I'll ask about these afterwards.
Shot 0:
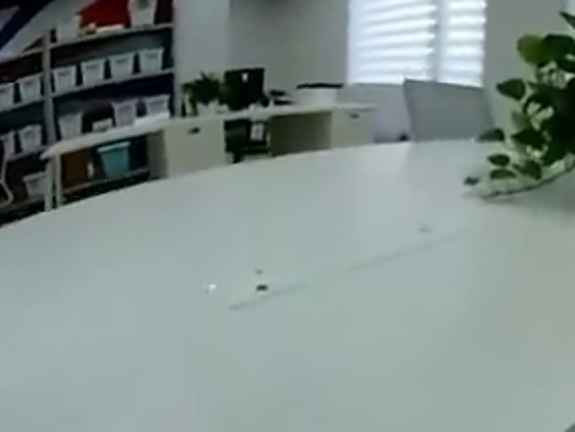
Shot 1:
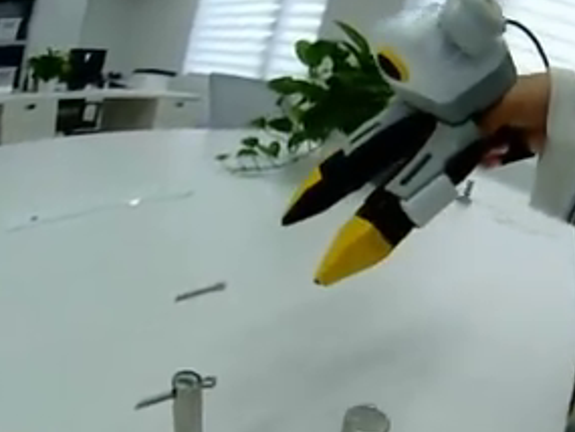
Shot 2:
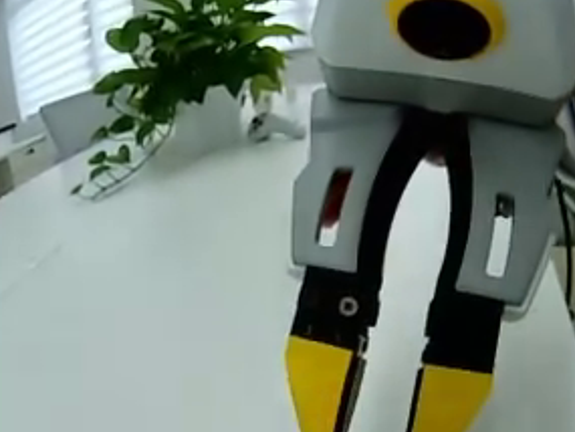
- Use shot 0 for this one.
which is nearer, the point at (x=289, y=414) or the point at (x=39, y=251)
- The nearer one is the point at (x=289, y=414).
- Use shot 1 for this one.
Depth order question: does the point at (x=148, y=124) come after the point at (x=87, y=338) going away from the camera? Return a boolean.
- true
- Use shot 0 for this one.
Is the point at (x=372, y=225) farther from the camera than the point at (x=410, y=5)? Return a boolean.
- false
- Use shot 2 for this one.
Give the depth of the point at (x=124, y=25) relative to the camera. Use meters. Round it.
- Roughly 0.75 m from the viewpoint.
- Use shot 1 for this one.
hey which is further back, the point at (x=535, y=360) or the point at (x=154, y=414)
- The point at (x=535, y=360) is deeper.
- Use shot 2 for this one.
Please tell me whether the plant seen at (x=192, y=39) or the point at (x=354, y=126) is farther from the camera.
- The plant seen at (x=192, y=39), by depth.
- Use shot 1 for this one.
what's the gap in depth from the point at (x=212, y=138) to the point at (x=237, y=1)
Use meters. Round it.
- Around 2.44 m, I think.
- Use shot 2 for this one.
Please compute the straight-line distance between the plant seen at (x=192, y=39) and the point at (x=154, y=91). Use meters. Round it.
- I get 0.13 m.
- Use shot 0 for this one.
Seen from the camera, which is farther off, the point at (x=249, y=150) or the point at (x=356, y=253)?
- Looks like the point at (x=249, y=150).
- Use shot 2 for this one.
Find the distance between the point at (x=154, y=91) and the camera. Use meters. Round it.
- Its depth is about 0.76 m.
